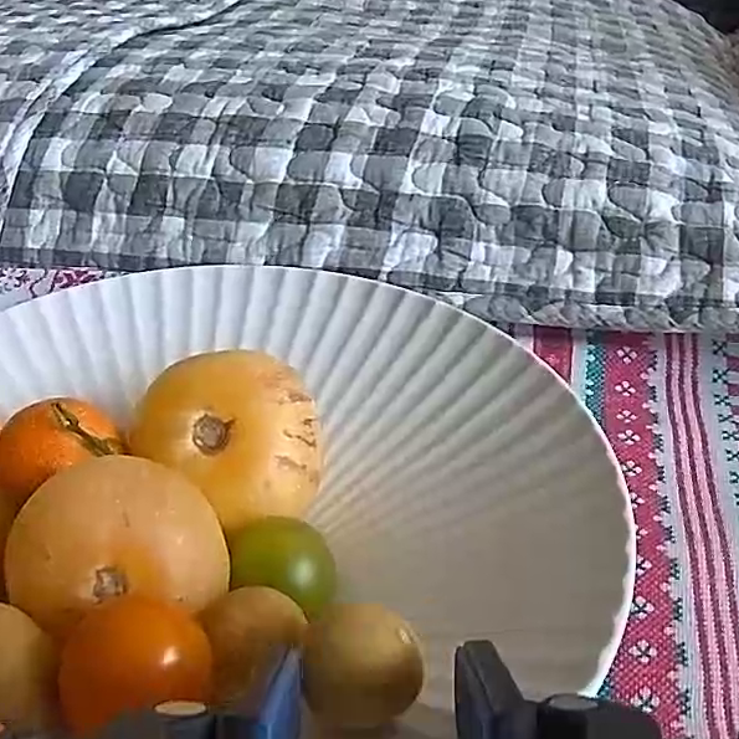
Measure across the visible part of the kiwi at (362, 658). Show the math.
Actual size ~ 2.1 cm
Edges: (357, 604), (370, 730)
Apparent size = sqrt((370 - 357)**2 + (730 - 604)**2) = 127 px
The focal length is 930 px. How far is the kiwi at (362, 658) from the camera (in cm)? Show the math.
Depth = focal length * actual size / apparent size = 930 * 2.1 / 127 = 15.4 cm
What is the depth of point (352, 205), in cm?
34.2
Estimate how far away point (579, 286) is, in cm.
31.7
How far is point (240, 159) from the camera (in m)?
0.354
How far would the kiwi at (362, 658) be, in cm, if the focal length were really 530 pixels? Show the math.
Depth = focal length * actual size / apparent size = 530 * 2.1 / 127 = 8.8 cm
